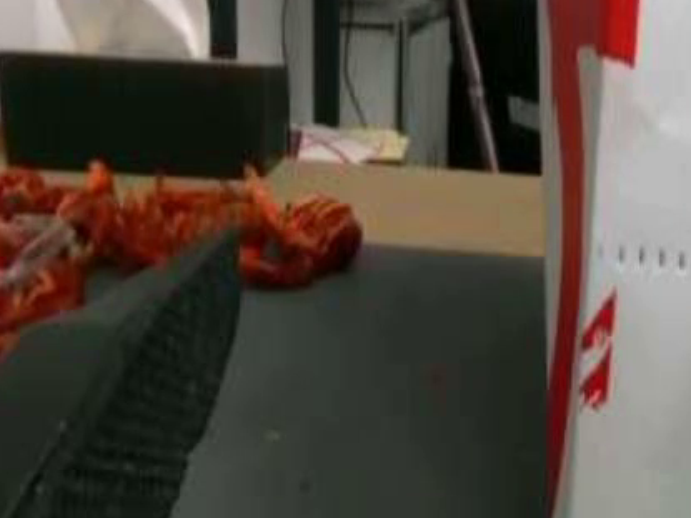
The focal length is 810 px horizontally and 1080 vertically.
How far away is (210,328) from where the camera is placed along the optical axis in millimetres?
117

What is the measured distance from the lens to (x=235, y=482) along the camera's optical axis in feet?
1.08

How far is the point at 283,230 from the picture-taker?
532 millimetres

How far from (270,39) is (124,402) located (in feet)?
3.95

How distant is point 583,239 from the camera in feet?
0.62

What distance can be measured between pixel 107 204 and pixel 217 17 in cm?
47.5

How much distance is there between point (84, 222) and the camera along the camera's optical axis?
54.4 centimetres

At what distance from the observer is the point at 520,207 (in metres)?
0.72

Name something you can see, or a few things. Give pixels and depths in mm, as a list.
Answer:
- black tissue box (144, 107): 755 mm

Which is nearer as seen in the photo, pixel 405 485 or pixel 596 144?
pixel 596 144

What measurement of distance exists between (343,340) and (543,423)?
122 mm

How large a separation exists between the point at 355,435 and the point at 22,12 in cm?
62.1

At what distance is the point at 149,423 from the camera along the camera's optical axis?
0.327 feet

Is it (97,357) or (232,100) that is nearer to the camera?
(97,357)

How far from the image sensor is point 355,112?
1.86 meters

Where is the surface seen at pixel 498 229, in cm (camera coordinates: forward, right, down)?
(66.7, 12.8, -1.9)

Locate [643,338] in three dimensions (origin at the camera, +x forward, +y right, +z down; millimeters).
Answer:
(187, 72, 15)

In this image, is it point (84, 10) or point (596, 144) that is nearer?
point (596, 144)
